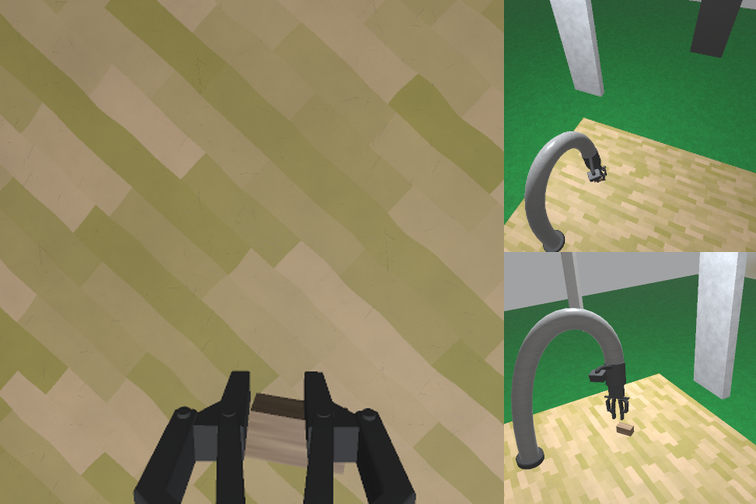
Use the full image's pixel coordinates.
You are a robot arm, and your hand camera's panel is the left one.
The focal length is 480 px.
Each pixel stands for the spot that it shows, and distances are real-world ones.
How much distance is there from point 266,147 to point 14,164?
0.526 ft

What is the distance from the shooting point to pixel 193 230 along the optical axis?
30.0 cm

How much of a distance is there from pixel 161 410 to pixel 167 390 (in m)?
0.014

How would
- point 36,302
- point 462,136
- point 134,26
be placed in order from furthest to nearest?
point 36,302
point 134,26
point 462,136

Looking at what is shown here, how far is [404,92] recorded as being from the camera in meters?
0.276

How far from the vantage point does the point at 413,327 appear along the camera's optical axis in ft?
0.935

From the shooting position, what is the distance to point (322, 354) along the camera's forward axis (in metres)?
0.294

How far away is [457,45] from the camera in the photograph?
26.9 cm

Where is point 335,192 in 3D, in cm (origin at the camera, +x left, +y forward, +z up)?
(-5.0, 28.6, 3.6)

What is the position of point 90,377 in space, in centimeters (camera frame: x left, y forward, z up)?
(10.4, 31.7, -8.1)

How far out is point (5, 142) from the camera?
1.026ft

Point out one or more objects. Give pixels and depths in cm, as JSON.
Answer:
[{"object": "block", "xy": [278, 432], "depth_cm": 27.3}]

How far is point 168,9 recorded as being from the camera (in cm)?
29.2

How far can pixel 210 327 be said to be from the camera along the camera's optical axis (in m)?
0.303

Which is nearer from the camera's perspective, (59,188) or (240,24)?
(240,24)

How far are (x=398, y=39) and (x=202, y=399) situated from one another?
0.247 metres

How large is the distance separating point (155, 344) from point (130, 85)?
6.33 inches

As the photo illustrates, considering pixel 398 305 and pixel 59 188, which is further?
pixel 59 188
